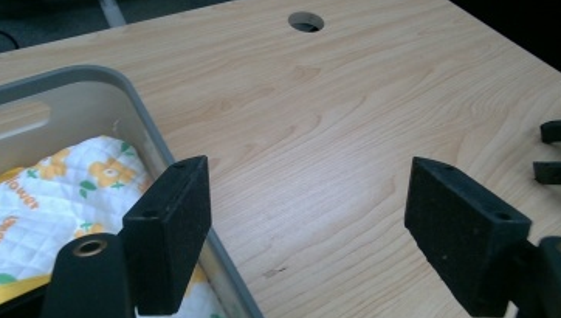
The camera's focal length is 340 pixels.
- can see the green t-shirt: NO.
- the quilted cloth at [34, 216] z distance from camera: 22.1 centimeters.
